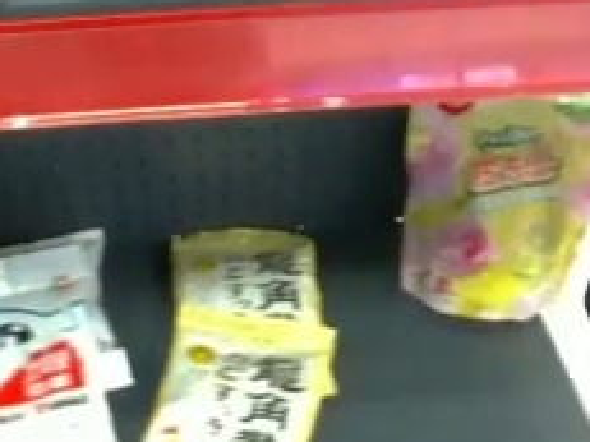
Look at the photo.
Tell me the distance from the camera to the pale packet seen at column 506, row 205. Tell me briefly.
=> 0.737 meters from the camera.
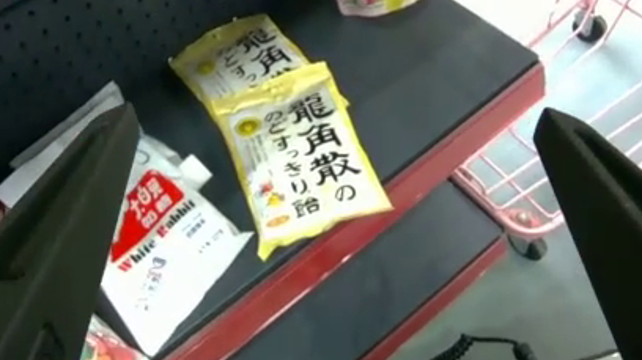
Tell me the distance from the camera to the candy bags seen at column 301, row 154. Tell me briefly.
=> 0.523 meters from the camera.
